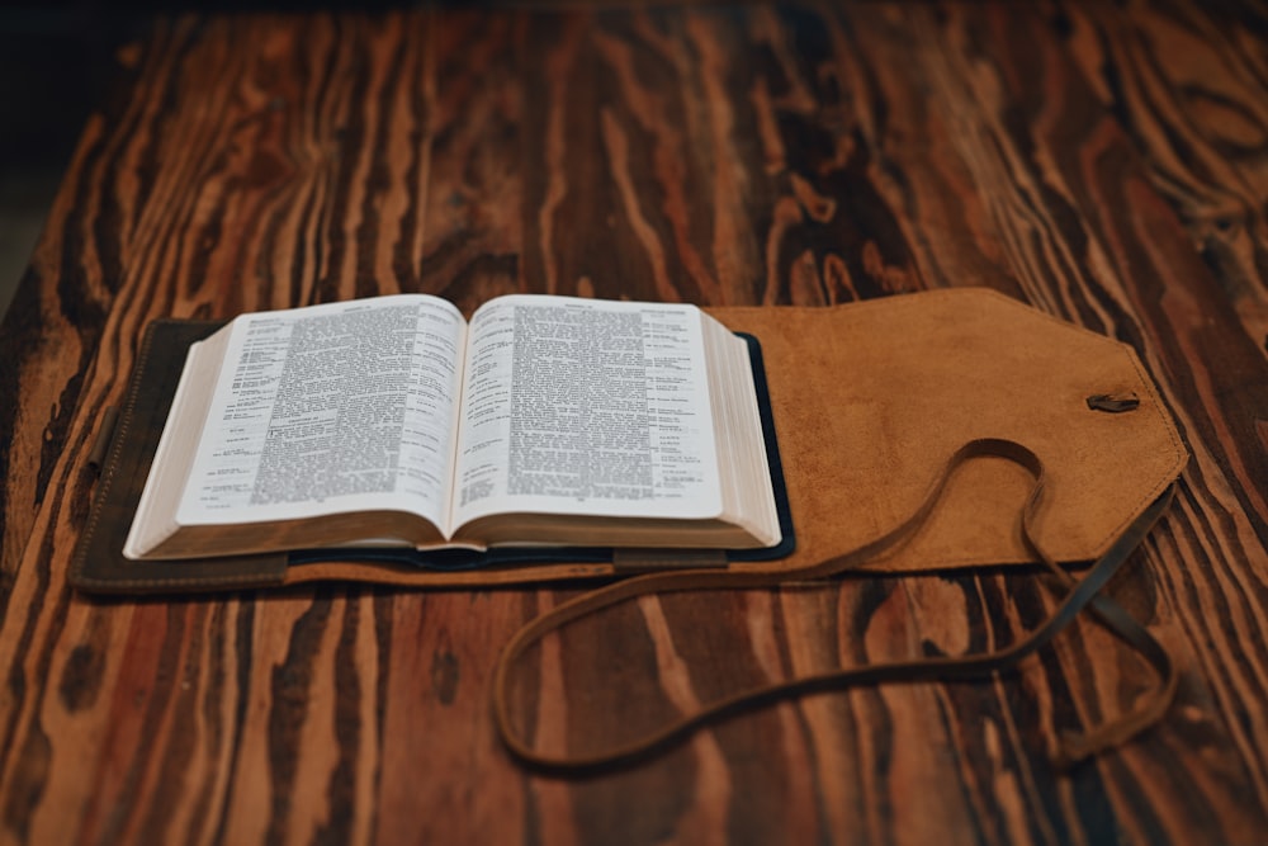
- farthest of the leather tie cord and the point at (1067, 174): The point at (1067, 174)
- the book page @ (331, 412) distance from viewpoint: 0.826 metres
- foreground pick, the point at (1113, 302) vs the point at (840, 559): The point at (840, 559)
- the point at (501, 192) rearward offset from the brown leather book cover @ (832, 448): 0.204 metres
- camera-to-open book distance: 0.828 metres
